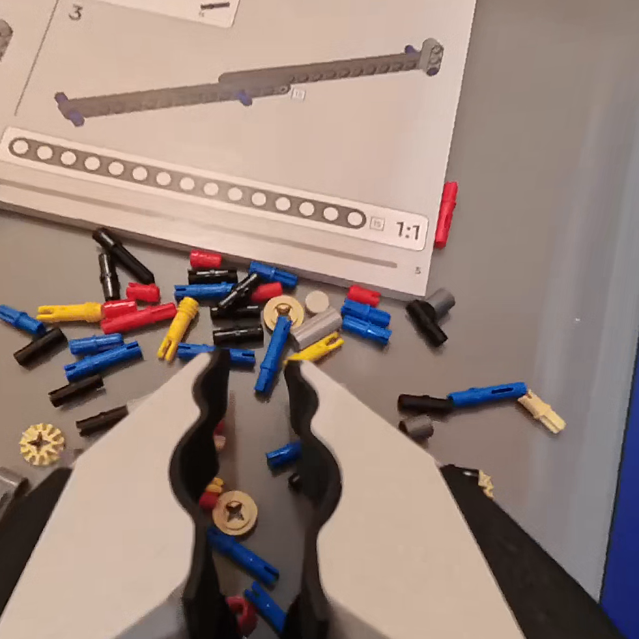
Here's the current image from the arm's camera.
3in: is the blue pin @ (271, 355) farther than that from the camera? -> yep
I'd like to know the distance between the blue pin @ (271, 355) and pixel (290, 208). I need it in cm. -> approximately 5.3cm
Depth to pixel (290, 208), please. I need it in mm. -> approximately 184mm
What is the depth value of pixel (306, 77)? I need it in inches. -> approximately 8.1in
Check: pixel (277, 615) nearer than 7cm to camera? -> nope
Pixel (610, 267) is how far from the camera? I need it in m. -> approximately 0.197m
